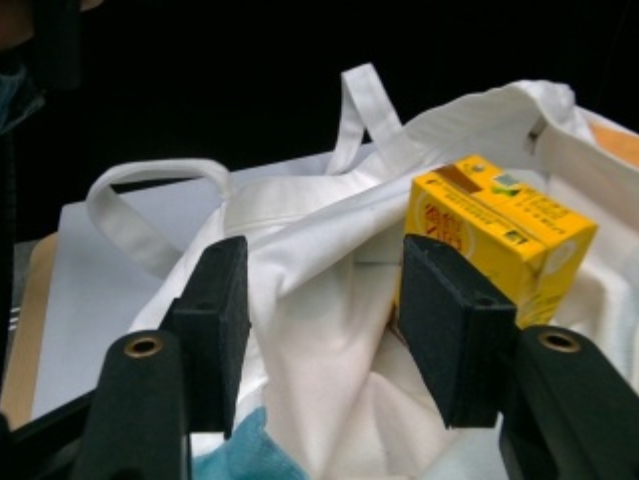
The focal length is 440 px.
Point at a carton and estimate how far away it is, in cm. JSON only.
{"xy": [520, 235], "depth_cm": 16.0}
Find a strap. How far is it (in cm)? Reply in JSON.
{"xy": [122, 225], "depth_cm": 25.1}
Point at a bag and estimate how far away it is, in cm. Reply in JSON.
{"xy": [338, 419], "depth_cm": 19.4}
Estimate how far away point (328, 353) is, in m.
0.220
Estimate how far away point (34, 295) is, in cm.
31.9
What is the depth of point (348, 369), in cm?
21.1
